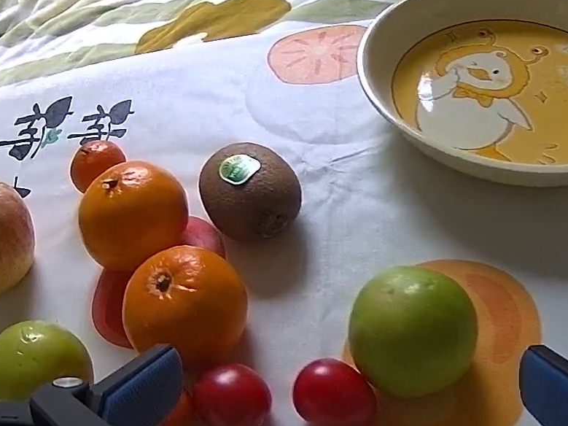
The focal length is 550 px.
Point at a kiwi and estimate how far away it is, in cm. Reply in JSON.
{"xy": [249, 199], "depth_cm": 26.4}
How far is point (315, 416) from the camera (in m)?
0.209
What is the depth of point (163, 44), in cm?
77.6
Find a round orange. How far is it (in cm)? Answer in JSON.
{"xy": [135, 212], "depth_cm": 25.8}
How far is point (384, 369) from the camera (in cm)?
20.7
